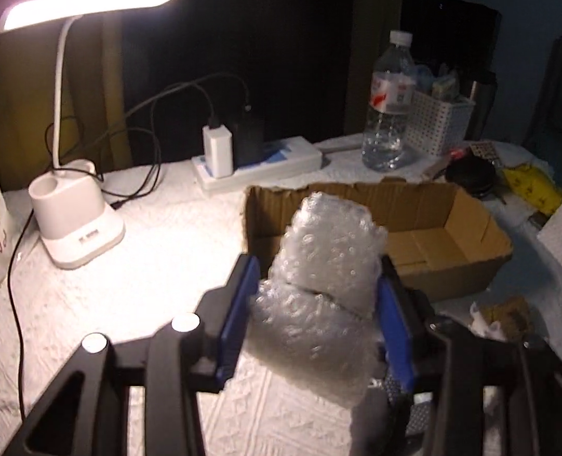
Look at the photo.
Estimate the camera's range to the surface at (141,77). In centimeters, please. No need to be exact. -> Maybe 66 cm.
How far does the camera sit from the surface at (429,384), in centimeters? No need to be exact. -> The surface at (429,384) sits about 7 cm away.
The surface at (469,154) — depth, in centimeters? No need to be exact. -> Close to 48 cm.
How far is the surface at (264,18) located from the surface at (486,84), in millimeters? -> Looks like 628 mm.
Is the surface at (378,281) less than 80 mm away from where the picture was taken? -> no
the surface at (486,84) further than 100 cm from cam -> no
